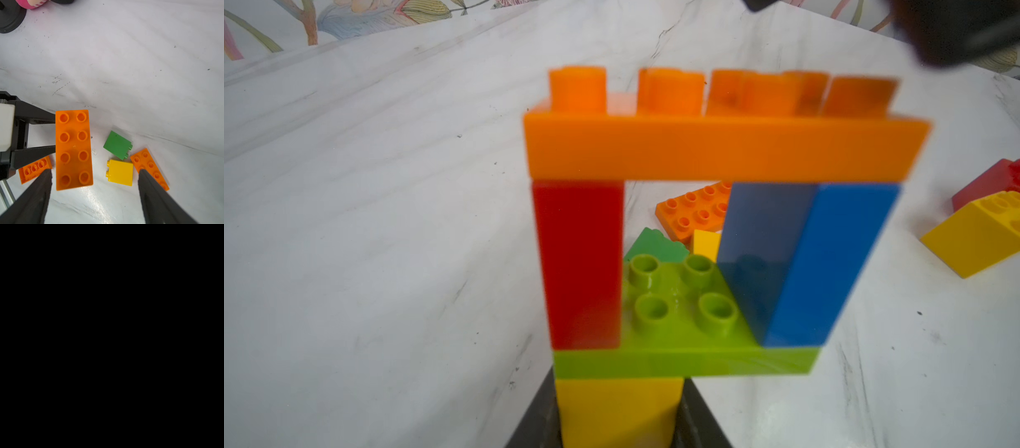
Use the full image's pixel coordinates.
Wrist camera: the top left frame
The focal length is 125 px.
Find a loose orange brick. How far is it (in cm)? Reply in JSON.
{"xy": [146, 161], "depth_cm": 20.5}
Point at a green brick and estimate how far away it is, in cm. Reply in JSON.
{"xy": [117, 144], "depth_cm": 21.4}
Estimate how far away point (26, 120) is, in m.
0.16
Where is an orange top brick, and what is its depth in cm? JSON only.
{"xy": [73, 149], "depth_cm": 10.9}
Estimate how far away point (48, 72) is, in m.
0.29
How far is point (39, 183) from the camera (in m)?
0.08
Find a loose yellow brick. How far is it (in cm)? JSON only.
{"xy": [120, 172], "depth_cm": 20.4}
